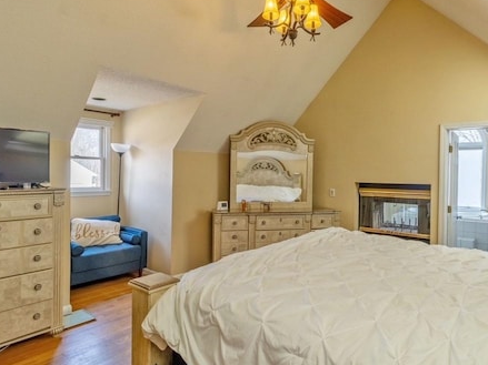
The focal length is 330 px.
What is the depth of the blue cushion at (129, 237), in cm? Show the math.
Opposite edges: (119, 235), (141, 239)
Physical size ≈ 29.0 cm
Apparent size = √((141 - 119)² + (239 - 235)²) = 22 px
Distance = focal length × physical size / apparent size = 330 × 29.0 / 22 = 435.0 cm
